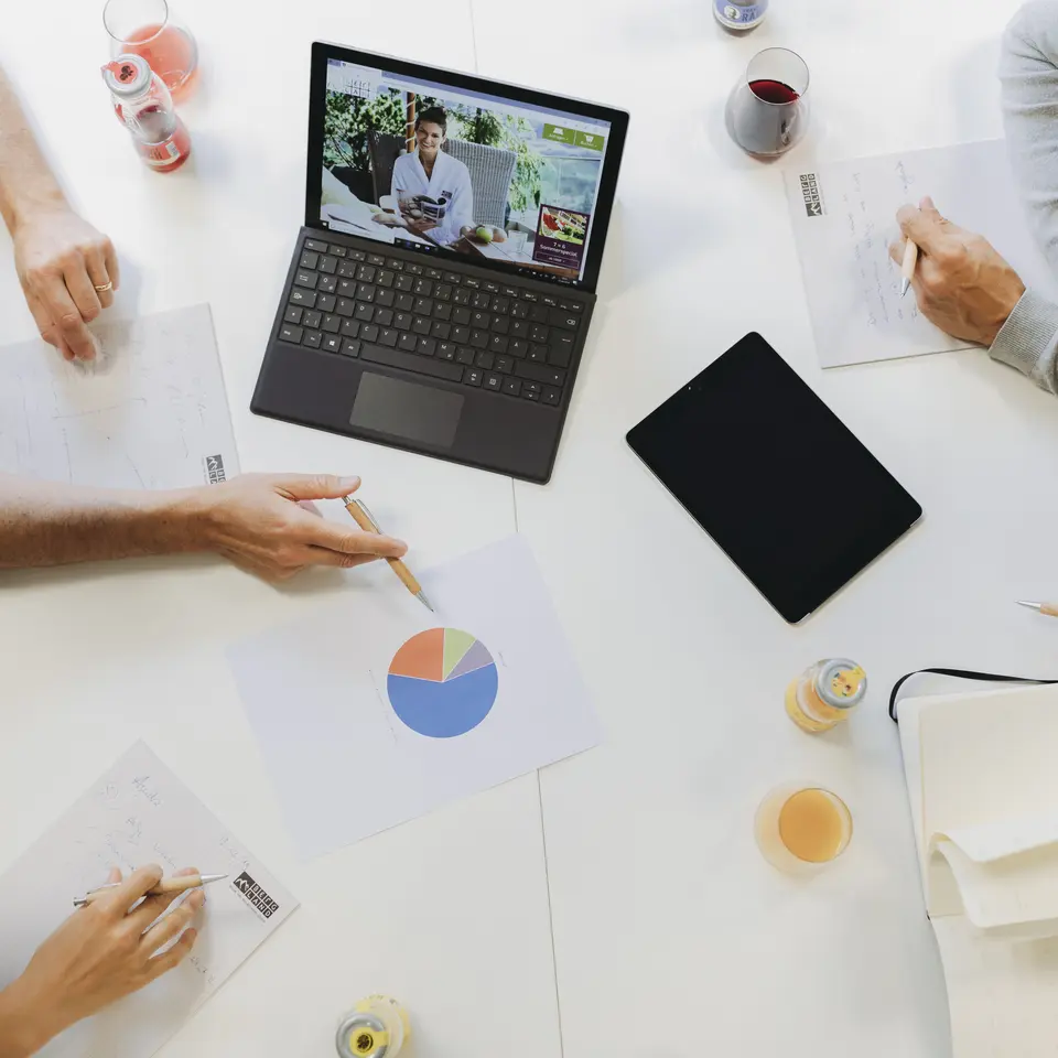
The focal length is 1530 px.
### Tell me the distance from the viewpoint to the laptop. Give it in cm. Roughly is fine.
144 cm

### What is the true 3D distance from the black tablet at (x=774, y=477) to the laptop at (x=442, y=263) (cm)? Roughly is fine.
37 cm

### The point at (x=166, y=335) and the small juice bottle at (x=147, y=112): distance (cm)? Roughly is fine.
21 cm

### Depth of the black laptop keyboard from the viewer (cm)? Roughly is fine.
145 cm

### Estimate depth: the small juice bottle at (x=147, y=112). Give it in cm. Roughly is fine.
145 cm

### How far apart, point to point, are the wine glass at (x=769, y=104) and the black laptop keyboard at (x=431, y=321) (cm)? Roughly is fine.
38 cm

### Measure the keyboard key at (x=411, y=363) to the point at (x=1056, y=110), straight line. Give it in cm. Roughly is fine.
66 cm

